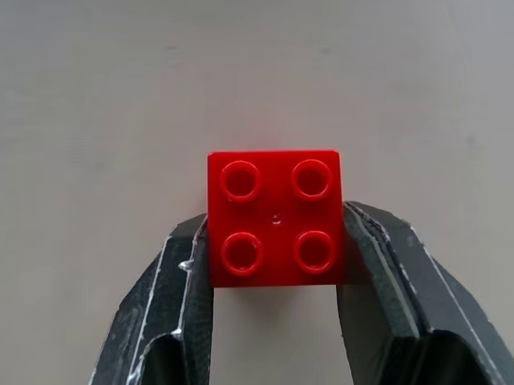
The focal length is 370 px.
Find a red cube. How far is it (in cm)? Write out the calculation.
Location: (276, 230)
Edge pixels: (207, 219), (342, 216)
Apparent size = √((342 - 207)² + (219 - 216)²) = 135 px
Physical size ≈ 3.0 cm
Distance = focal length · physical size / apparent size = 370 · 3.0 / 135 = 8.2 cm
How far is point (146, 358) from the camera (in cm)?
5.6
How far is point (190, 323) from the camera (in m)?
0.062
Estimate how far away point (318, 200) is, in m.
0.084
